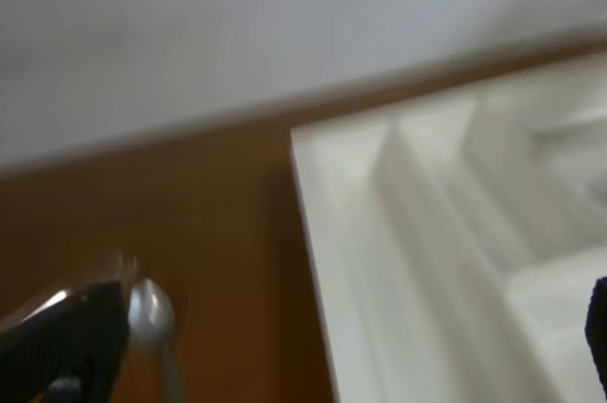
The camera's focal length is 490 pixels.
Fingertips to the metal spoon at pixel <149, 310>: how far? Around 10.8 in.
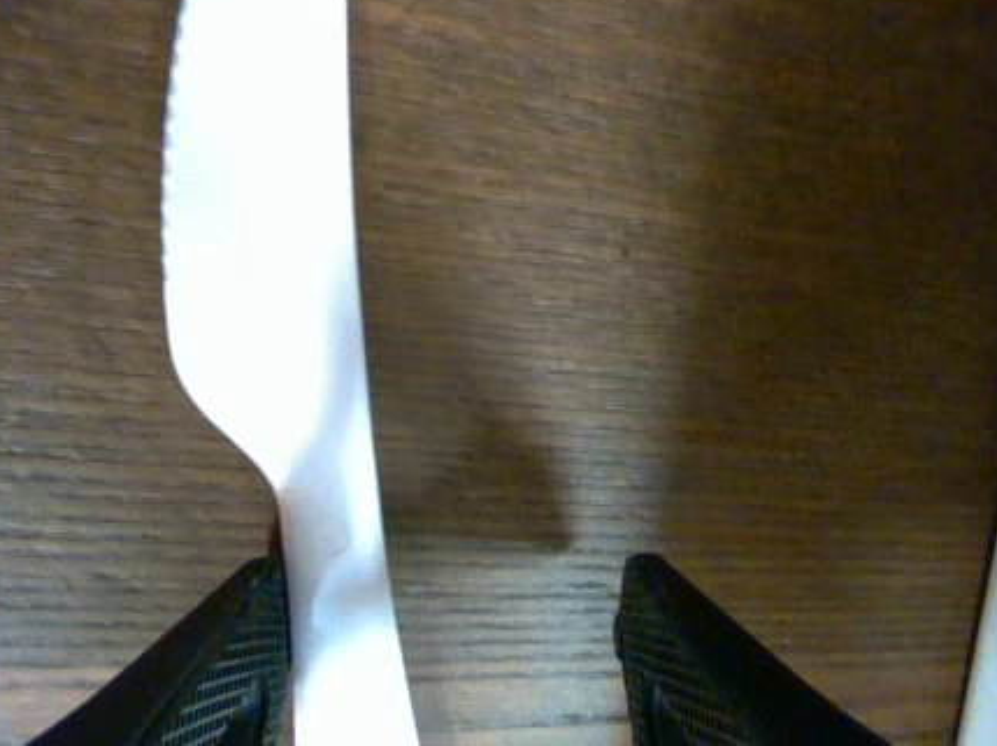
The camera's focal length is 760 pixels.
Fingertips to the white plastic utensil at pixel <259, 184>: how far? Around 2.2 in.
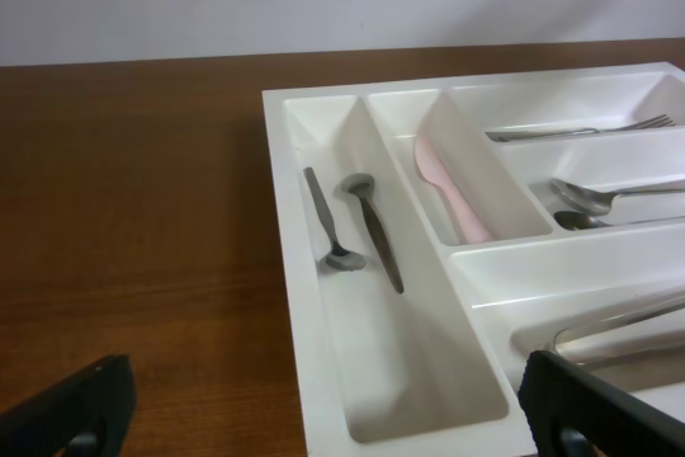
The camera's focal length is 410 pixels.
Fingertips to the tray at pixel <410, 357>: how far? Around 6.6 in.
